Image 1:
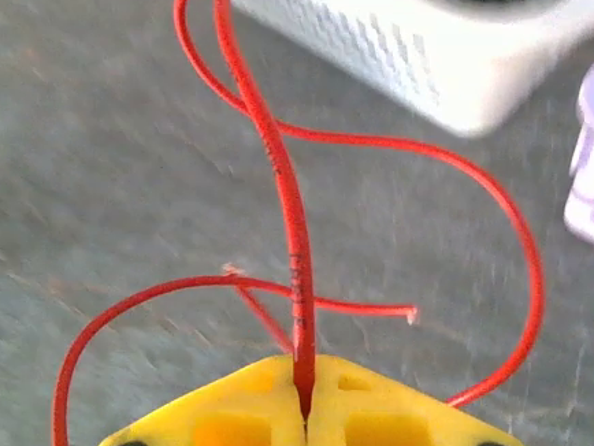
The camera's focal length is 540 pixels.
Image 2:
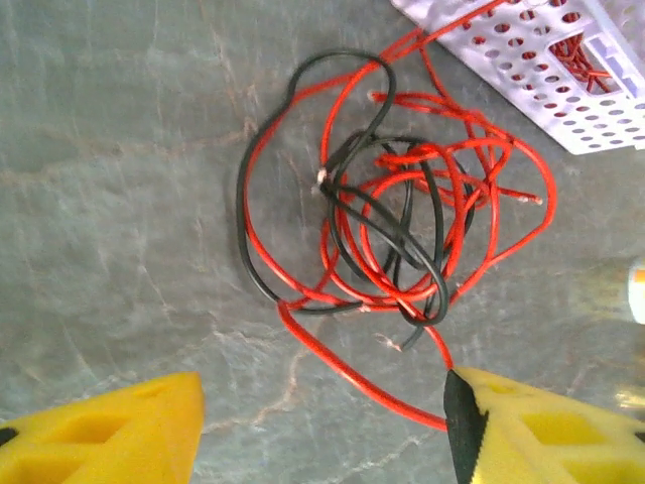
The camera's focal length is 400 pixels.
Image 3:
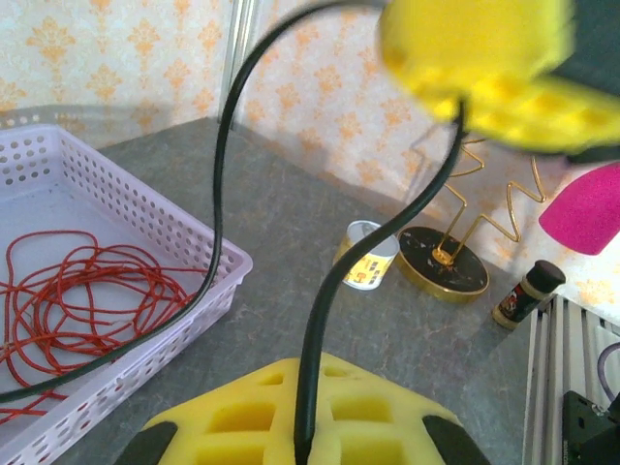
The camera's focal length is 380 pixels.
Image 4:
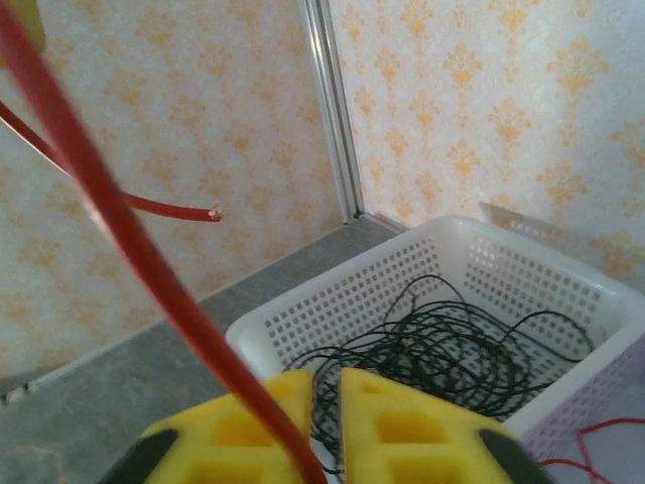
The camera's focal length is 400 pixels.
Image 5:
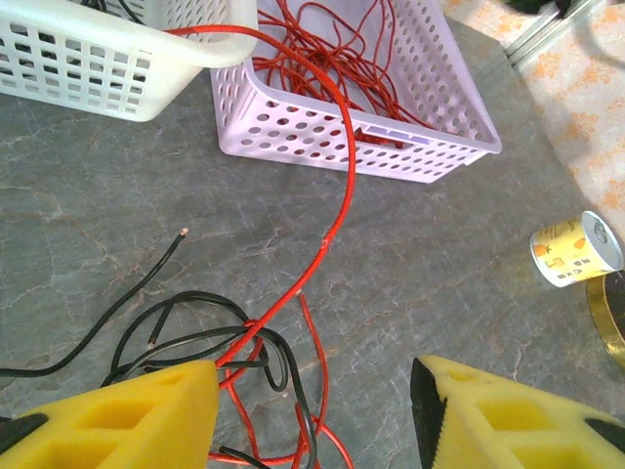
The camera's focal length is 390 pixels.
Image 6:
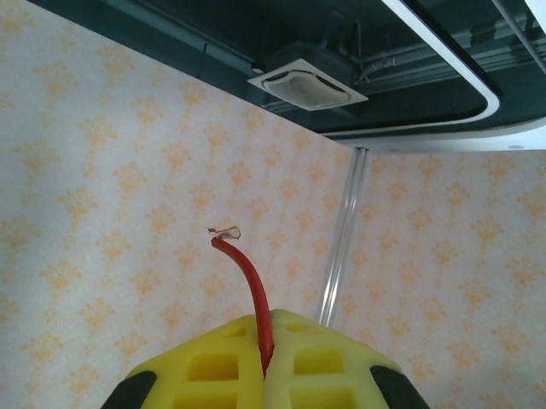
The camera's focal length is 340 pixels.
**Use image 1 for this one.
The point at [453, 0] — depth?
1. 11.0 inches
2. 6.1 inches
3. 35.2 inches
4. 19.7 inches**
1

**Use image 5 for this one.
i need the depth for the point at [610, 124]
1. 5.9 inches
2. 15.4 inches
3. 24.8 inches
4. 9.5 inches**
3

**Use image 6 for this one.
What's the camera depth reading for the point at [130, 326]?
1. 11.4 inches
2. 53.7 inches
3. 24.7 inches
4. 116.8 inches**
3

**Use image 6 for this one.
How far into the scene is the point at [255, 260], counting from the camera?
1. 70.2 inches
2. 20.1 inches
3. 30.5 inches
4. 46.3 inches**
3

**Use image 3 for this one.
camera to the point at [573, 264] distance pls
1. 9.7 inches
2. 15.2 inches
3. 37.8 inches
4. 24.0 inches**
4

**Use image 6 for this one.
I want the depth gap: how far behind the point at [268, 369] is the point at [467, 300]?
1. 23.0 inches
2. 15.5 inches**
1

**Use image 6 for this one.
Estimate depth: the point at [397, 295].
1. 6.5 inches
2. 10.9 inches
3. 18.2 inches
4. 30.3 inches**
4

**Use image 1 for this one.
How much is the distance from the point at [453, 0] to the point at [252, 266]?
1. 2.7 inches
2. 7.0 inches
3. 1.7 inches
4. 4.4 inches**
2

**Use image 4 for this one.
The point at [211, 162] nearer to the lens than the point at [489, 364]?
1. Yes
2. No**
2

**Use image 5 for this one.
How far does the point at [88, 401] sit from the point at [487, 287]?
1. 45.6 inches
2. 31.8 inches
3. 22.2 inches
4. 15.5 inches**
4

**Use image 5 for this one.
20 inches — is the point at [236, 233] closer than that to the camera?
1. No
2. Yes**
2

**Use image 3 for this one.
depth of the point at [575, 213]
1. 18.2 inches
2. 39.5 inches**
1

